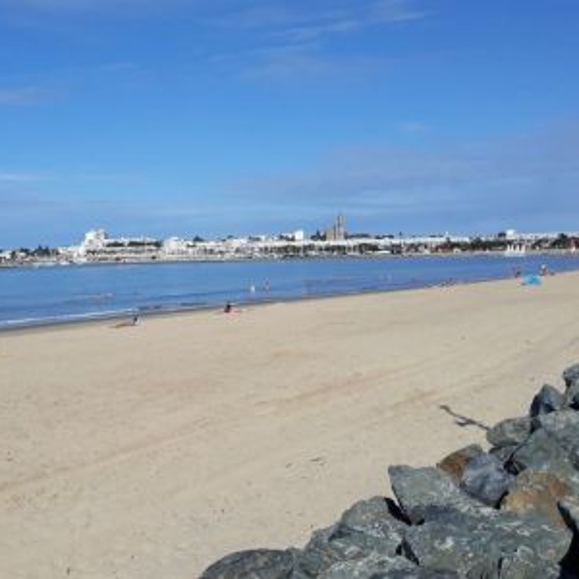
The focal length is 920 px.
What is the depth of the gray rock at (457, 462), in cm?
648.8
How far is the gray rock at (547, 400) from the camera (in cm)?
818.0
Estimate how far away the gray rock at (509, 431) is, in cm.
769.7
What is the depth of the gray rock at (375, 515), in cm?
533.6
